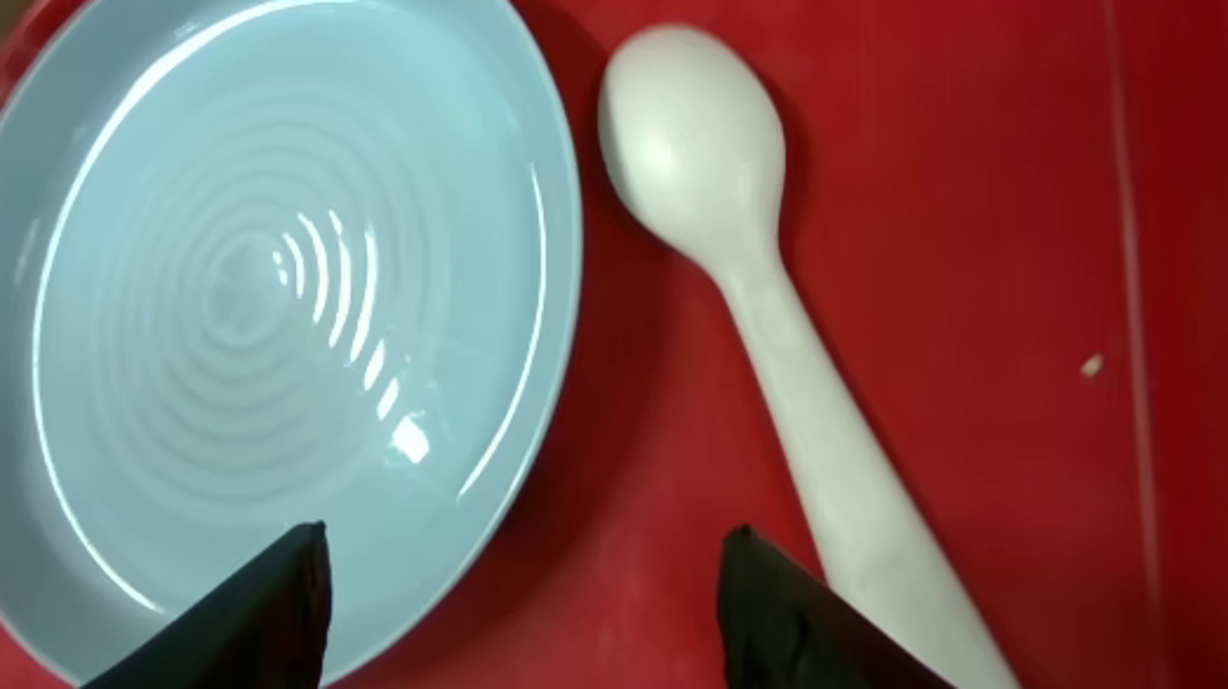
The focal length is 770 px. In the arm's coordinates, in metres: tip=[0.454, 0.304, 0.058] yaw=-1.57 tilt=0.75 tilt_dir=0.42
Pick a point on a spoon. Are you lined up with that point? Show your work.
Spoon: pixel (690, 128)
Going straight down, the gripper lands at: (628, 533)
Error right in the picture ~ 0.017 m
Error up in the picture ~ 0.077 m
Picture right, in the arm's axes = (cos(yaw), sin(yaw)) = (cos(-1.57), sin(-1.57)) = (0.001, -1.000)
Picture up, in the arm's axes = (-sin(yaw), cos(yaw)) = (1.000, 0.001)
Move = error right * picture right + error up * picture up = 0.017 * (0.001, -1.000) + 0.077 * (1.000, 0.001) = (0.077, -0.017) m
Goal = tip + move = (0.454, 0.304) + (0.077, -0.017) = (0.531, 0.287) m
Length of the move = sqrt(0.077**2 + (-0.017)**2) = 0.079 m
Lined up (within 0.02 m)? 0.079 >= 0.02, so no
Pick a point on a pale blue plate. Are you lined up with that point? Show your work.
Pale blue plate: pixel (257, 297)
Going straight down, the gripper lands at: (628, 533)
Error right in the picture ~ -0.091 m
Error up in the picture ~ 0.053 m
Picture right, in the arm's axes = (cos(yaw), sin(yaw)) = (cos(-1.57), sin(-1.57)) = (0.001, -1.000)
Picture up, in the arm's axes = (-sin(yaw), cos(yaw)) = (1.000, 0.001)
Move = error right * picture right + error up * picture up = -0.091 * (0.001, -1.000) + 0.053 * (1.000, 0.001) = (0.053, 0.091) m
Goal = tip + move = (0.454, 0.304) + (0.053, 0.091) = (0.507, 0.395) m
Length of the move = sqrt(0.053**2 + 0.091**2) = 0.105 m
Lined up (within 0.02 m)? 0.105 >= 0.02, so no
